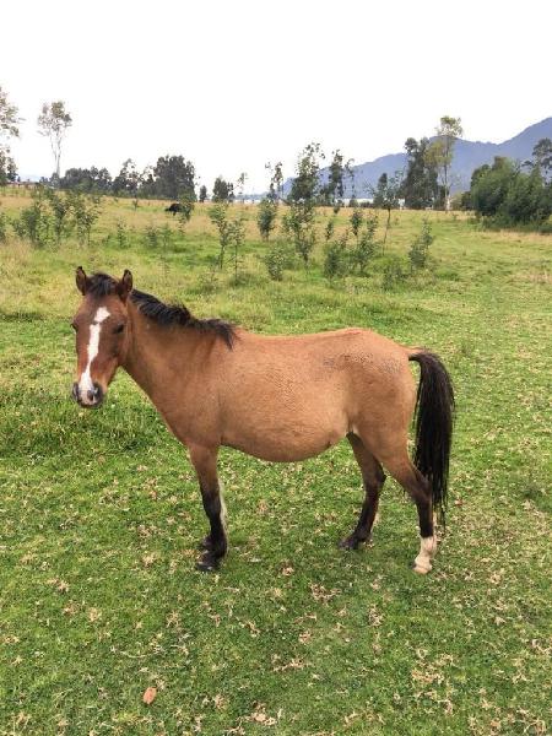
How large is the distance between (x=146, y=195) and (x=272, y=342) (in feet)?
205

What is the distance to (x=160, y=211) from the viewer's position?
39688 mm

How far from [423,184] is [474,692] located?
258 feet

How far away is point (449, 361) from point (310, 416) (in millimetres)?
6244

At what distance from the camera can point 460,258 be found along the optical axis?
2380cm

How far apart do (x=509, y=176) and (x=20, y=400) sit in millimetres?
43266

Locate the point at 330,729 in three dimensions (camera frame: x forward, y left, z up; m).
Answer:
(3.24, -0.33, -2.21)

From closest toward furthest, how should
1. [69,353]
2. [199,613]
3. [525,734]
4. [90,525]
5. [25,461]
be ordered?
[525,734] < [199,613] < [90,525] < [25,461] < [69,353]

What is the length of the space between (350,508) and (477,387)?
4.12m

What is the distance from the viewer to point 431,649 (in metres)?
3.82

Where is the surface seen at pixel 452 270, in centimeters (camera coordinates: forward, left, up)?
(2019, -671, 372)

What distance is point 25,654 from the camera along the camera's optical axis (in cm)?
368

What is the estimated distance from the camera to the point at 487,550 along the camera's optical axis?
487 centimetres

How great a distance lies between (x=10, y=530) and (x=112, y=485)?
1.08m

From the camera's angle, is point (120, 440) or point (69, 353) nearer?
point (120, 440)

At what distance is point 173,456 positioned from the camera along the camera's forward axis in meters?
6.38

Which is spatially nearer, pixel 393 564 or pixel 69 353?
pixel 393 564

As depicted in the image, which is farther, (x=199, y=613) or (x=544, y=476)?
(x=544, y=476)

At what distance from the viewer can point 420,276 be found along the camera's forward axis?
18.8 meters

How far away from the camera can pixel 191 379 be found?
4.34 m

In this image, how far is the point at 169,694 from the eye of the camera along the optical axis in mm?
3439

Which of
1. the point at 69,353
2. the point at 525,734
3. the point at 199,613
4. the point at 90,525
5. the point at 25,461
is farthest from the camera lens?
the point at 69,353

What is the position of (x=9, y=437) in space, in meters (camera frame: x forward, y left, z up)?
(6.29, 3.17, -0.82)
